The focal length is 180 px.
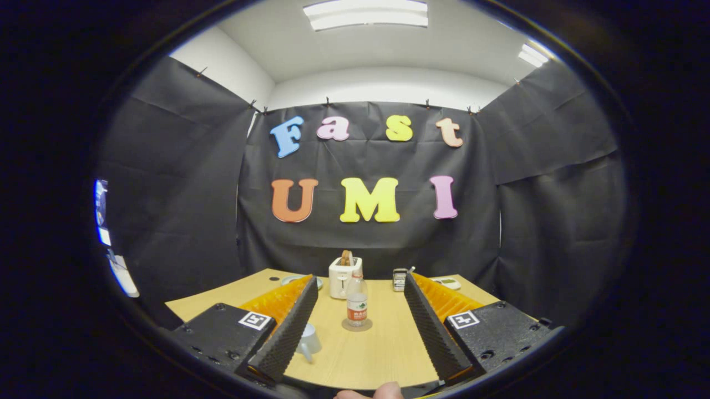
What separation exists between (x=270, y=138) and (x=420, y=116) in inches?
47.89

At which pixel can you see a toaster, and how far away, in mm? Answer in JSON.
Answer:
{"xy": [345, 277], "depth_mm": 673}

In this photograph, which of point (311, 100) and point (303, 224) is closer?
point (303, 224)

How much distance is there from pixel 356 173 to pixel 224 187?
955mm

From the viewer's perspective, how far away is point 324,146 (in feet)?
3.93

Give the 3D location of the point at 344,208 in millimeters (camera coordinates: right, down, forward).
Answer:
(-93, 14, 1084)

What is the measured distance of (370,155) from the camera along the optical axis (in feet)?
3.75

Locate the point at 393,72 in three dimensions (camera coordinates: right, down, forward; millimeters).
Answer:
(351, -1618, 1379)

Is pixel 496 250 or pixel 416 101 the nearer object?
pixel 496 250

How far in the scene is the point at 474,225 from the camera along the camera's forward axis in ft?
3.15

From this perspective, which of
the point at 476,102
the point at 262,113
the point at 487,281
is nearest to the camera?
the point at 487,281

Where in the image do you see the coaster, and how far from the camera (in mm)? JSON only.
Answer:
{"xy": [357, 325], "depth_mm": 443}

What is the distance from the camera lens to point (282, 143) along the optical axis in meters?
1.27

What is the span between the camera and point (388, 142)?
1.15 m

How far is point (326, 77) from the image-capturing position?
1.49 metres

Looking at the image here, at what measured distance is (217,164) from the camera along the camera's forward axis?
0.96 m

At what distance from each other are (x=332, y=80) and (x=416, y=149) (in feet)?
4.38

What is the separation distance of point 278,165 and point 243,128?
1.917 ft

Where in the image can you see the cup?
(308, 339)

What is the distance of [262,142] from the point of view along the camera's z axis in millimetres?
1271
